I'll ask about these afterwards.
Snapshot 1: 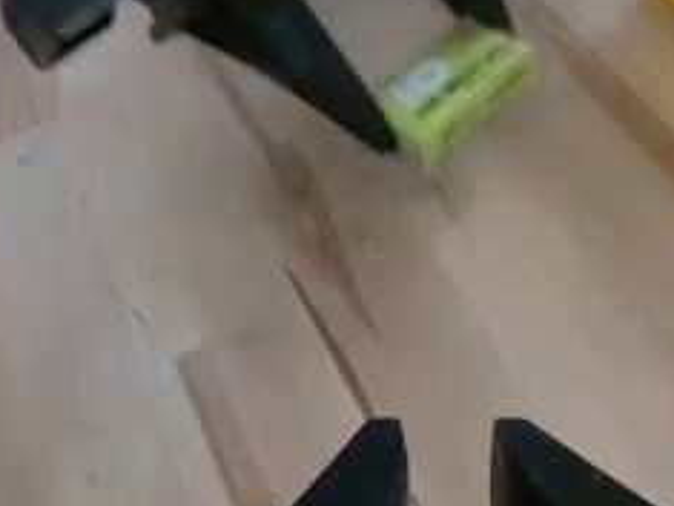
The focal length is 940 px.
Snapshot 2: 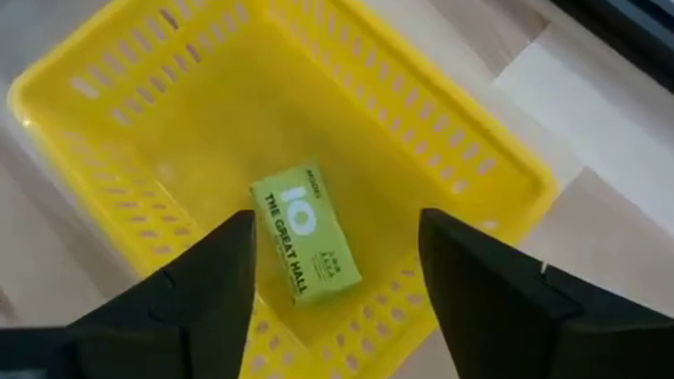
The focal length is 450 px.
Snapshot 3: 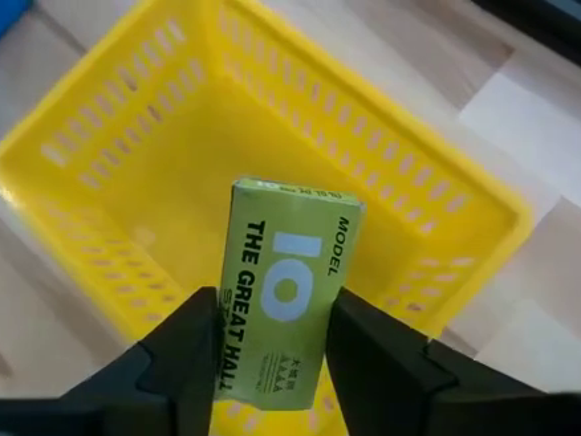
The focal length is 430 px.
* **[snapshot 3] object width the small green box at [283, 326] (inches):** 1.0
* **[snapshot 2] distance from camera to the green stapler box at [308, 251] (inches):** 6.9
